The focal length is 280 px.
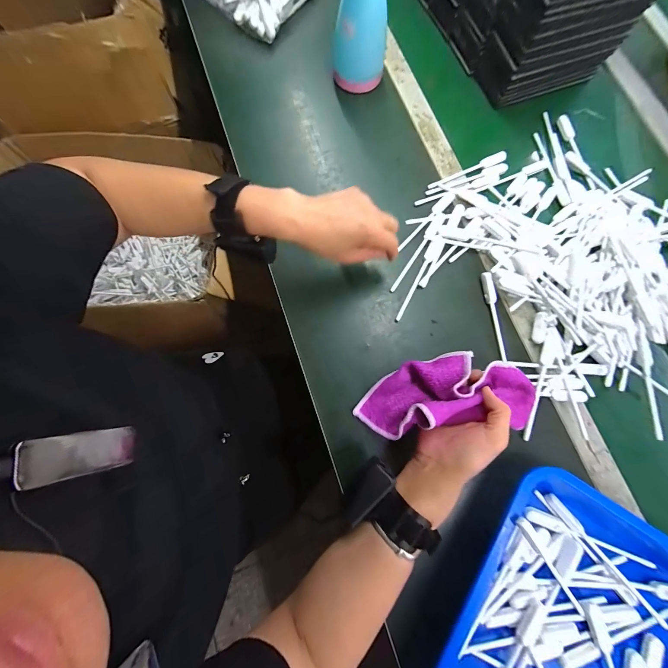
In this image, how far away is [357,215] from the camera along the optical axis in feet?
0.979

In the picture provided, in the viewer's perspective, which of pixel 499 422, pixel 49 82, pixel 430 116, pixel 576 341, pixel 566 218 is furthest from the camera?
pixel 49 82

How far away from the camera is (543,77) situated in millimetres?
460

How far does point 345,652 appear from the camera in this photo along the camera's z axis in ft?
0.873

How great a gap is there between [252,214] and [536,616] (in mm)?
531

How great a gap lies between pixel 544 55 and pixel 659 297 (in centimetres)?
39.1

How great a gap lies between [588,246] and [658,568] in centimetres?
40.4

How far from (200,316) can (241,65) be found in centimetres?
47.5

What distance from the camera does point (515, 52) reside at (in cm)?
41.1

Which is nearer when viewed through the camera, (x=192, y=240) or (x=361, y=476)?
(x=361, y=476)

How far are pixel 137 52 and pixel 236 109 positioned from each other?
0.222 meters

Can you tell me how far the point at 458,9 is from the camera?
1.527ft

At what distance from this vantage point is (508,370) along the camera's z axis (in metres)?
0.326

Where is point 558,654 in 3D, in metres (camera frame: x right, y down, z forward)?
(0.237, 0.339, 0.297)

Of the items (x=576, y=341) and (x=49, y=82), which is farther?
(x=49, y=82)

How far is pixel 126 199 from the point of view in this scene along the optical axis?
28.7 cm

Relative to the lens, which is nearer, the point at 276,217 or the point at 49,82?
the point at 276,217

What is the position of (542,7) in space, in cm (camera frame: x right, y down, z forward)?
(26.7, -41.7, 35.9)

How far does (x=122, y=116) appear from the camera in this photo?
671 millimetres

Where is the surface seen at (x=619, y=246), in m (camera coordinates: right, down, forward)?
(0.398, -0.122, 0.392)

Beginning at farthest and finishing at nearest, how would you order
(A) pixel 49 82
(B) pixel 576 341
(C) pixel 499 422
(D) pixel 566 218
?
(A) pixel 49 82 > (D) pixel 566 218 > (B) pixel 576 341 > (C) pixel 499 422

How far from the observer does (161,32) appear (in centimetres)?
63.0

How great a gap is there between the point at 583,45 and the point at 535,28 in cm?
12.6
